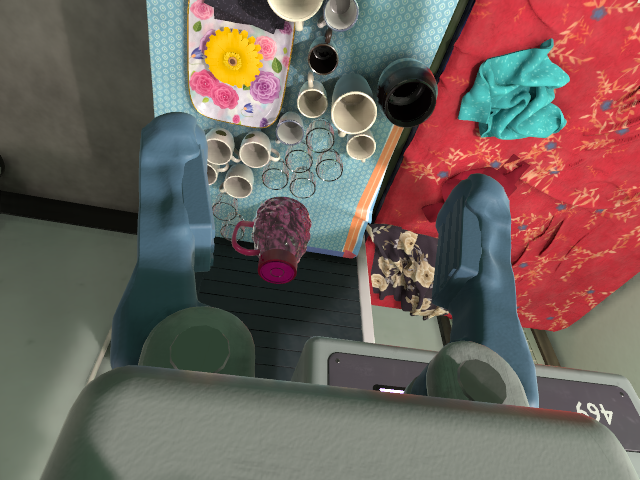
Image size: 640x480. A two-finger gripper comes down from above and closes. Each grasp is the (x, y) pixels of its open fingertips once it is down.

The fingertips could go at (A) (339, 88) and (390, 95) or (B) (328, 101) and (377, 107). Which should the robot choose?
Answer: B

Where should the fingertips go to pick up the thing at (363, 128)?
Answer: [[327, 97], [375, 90]]

